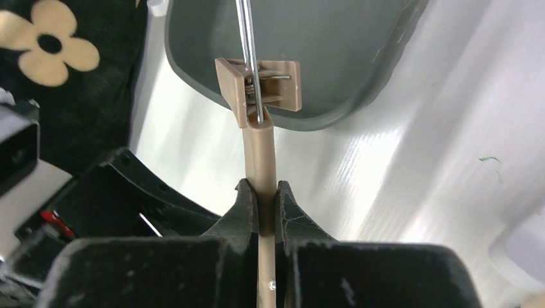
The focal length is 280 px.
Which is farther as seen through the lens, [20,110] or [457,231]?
[457,231]

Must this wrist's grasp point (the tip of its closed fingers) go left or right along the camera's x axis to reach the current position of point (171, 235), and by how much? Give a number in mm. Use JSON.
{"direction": "left", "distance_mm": 74}

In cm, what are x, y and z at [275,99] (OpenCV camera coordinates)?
(0.2, -2.3, 11.6)

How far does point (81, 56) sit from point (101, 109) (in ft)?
0.261

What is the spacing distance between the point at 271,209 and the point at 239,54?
9.89 inches

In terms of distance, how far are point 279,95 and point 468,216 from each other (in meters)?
0.159

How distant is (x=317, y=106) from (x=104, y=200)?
180 millimetres

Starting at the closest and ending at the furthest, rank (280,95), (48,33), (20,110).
1. (280,95)
2. (20,110)
3. (48,33)

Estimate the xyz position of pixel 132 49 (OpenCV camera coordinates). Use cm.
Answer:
(-21.5, -16.5, 42.9)

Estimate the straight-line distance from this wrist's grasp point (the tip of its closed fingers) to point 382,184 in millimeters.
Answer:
113

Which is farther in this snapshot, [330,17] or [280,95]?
[330,17]

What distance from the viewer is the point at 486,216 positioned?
0.178 meters

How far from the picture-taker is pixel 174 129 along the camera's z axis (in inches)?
15.76

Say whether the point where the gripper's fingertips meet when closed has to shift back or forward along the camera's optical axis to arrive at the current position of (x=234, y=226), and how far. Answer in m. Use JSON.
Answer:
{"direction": "back", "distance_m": 0.065}

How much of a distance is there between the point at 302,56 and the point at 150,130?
0.290m

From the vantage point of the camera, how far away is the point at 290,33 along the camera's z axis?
0.270 meters

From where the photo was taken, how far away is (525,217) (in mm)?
154

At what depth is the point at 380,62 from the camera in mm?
159

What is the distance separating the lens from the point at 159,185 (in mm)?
200

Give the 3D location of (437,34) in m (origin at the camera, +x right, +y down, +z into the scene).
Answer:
(0.118, -0.085, 0.194)

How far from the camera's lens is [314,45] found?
253 mm

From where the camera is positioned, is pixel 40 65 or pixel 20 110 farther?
pixel 40 65

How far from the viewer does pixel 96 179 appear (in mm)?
180

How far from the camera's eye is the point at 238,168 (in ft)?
1.042

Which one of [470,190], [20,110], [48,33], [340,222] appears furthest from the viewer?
[48,33]

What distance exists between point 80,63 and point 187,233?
313 mm

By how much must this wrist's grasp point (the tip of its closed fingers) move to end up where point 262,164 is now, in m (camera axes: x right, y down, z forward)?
(-0.002, -0.013, -0.034)
